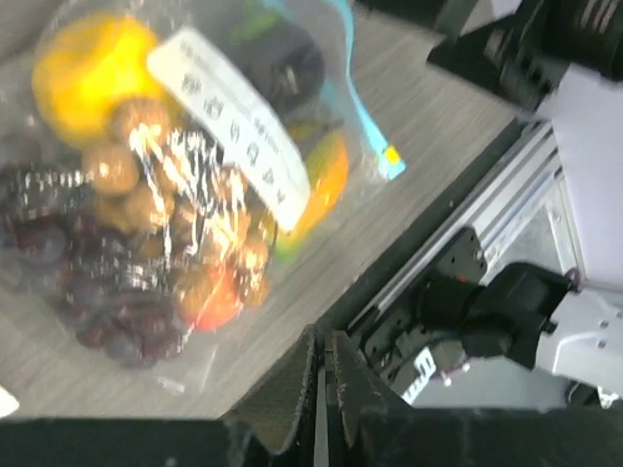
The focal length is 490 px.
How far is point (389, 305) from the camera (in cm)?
49.7
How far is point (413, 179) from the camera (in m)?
0.49
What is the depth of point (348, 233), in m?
0.45
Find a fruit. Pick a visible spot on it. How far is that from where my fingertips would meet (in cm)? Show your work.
Where the fingertips would meet: pixel (325, 334), depth ~ 14.9 cm
Fruit: pixel (90, 69), depth ~ 24.0 cm
Ahead = object depth - fingertip depth = 24.0 - 14.9 = 9.1 cm
Right of the fingertips ~ -11.9 cm
Down from the fingertips ~ -12.0 cm
Straight-line distance = sqrt(ahead**2 + right**2 + down**2) = sqrt(9.1**2 + (-11.9)**2 + (-12.0)**2) = 19.2 cm
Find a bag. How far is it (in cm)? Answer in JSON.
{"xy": [183, 131], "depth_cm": 26.0}
